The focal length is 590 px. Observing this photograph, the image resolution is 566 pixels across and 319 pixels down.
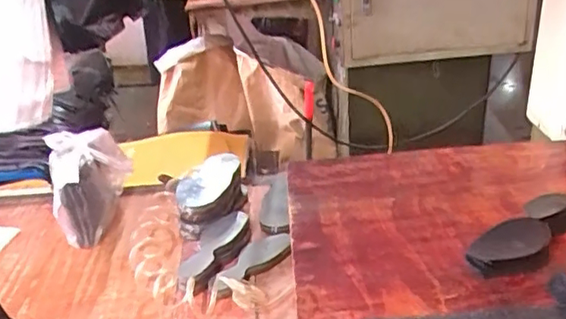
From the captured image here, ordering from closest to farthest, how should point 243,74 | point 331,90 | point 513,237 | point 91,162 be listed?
point 513,237
point 91,162
point 331,90
point 243,74

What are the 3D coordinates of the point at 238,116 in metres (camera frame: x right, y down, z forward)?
(-0.223, -0.215, 2.972)

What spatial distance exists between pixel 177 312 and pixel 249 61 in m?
1.80

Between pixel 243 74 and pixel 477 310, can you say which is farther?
pixel 243 74

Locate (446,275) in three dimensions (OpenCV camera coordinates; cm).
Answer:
(19.5, 13.8, 70.6)

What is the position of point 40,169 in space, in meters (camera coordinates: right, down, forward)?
(-1.130, 0.048, 2.760)

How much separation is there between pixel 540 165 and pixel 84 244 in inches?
34.08

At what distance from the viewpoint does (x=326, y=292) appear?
2.301ft

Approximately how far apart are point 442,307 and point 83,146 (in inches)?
31.77

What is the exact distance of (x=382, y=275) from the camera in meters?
0.72

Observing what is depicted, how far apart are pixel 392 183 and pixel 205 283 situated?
0.41 m

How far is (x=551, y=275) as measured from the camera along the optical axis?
26.86 inches

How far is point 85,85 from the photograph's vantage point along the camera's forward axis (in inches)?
105.89

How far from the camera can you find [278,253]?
1099 millimetres

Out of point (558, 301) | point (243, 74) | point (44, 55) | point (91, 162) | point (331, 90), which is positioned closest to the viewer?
point (558, 301)

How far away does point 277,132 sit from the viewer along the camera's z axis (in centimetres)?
297.0

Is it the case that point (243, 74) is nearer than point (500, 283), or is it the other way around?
point (500, 283)

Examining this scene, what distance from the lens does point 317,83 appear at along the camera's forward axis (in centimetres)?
247.7

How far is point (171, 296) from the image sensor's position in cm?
104.4

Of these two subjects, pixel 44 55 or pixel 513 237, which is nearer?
pixel 513 237

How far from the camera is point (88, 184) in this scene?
3.769 feet

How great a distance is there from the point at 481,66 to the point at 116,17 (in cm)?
126.4

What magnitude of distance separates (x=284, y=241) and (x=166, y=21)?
1.90 metres
